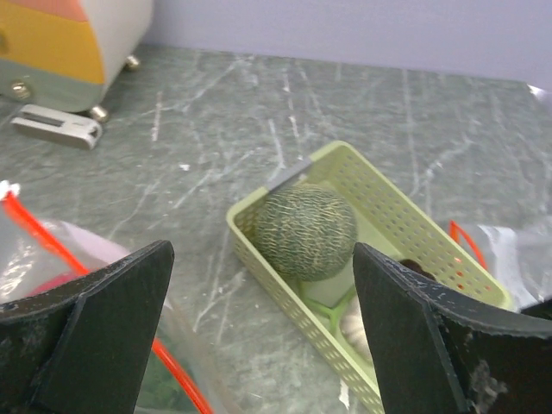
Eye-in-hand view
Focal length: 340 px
Input: Could you estimate how far the point at (191, 374) is from the camera? Give it in mm. Reply in plain English.
Output: I'd say 366 millimetres.
Input: quick check: the point at (289, 109) or the point at (209, 253) closer to cam? Reply in plain English.
Output: The point at (209, 253) is nearer the lens.
Input: Work out how far the point at (523, 160) is from the camera's viewpoint. Give it in mm. Reply in plain English.
Output: Around 652 millimetres.
Input: Give me the range from the camera to the point at (285, 324). Give it in mm. Reply in plain English.
Output: Estimated at 410 millimetres.
Input: The point at (209, 253) and the point at (191, 374): distance? Give it in mm. Reply in plain English.
Output: Best guess: 143 millimetres.
Input: Distance from the point at (285, 324) to the point at (523, 160)? Give it in mm. Reply in plain English.
Output: Close to 581 millimetres.
